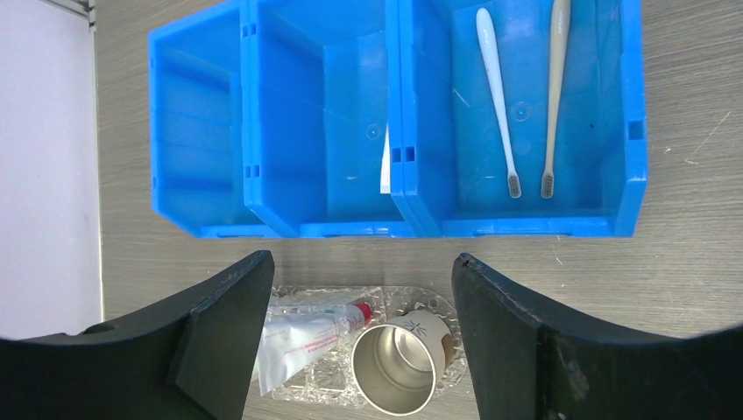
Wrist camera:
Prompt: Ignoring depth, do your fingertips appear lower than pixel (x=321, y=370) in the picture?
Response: No.

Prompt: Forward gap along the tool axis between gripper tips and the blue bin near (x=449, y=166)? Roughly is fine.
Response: 18 cm.

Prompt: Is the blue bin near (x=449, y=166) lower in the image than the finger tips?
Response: No.

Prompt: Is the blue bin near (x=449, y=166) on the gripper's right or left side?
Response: Right.

